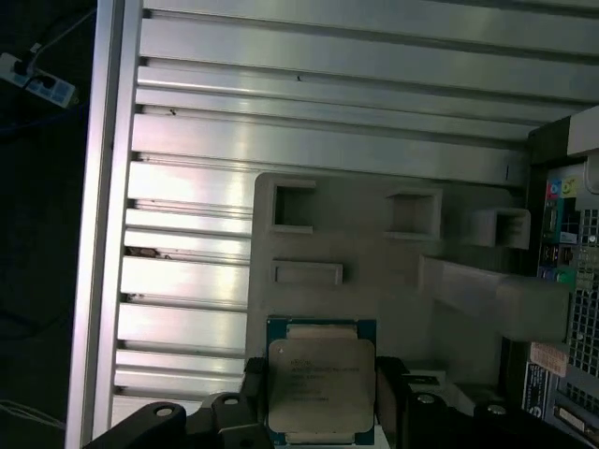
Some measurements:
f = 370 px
Input: What's the distance from my viewpoint to the grey fixture plate at x=374, y=253?
Output: ~30.8 cm
Input: How far does the camera sit from the spot at x=307, y=230?
Output: ~26.9 cm
Input: Does the camera see the cpu at x=319, y=375 at a greater distance than the spot at x=22, y=341?
Output: nope
Input: Estimate depth: the spot at x=490, y=174.
Output: ~31.6 cm
